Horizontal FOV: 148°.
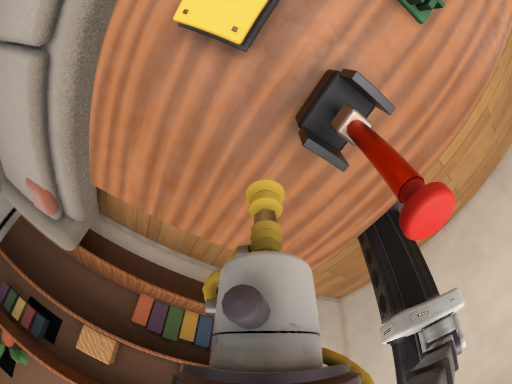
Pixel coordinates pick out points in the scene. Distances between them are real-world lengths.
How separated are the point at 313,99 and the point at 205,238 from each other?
40.1 cm

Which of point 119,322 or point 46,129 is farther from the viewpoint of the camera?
point 119,322

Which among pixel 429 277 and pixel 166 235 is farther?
pixel 166 235

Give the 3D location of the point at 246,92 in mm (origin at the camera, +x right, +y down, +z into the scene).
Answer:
(-14, -148, 270)

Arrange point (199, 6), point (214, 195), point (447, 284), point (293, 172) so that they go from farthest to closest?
1. point (447, 284)
2. point (214, 195)
3. point (293, 172)
4. point (199, 6)

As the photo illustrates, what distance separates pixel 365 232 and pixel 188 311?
1.55 metres

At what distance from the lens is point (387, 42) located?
19.3 centimetres

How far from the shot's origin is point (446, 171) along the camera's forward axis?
1155 millimetres

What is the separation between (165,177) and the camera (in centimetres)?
37.5

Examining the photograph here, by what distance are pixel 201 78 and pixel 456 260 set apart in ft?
8.54

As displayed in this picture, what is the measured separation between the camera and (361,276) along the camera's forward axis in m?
2.15

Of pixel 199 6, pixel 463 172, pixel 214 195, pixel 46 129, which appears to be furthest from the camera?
pixel 463 172

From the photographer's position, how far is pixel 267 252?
2.73 inches

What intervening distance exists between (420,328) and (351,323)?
2.29 meters

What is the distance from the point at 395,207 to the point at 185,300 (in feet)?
5.48

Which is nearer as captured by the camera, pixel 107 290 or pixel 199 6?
pixel 199 6

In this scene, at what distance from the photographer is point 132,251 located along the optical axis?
170.7 centimetres

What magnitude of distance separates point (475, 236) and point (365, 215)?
7.275ft

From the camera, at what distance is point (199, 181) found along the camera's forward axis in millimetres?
376

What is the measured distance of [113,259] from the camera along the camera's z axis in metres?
1.50

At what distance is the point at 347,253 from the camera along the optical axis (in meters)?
1.83

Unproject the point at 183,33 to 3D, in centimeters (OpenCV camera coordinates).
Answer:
(-10.7, -23.3, 21.2)

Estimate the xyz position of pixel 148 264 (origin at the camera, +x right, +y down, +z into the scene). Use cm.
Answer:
(-106.8, 72.1, 168.1)
